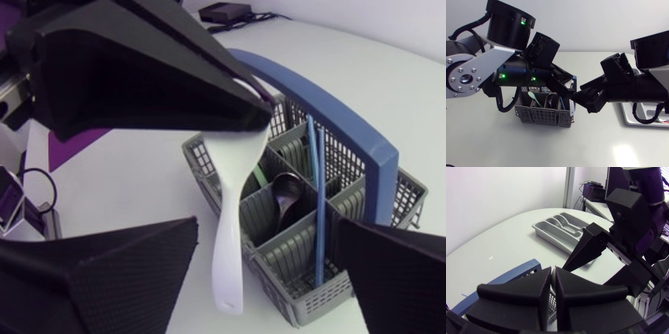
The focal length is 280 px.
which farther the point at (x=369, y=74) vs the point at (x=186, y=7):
point at (x=186, y=7)
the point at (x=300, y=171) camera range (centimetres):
33.6
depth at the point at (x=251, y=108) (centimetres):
8.9
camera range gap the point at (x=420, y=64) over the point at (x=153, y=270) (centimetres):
43.4
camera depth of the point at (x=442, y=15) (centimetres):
43.0
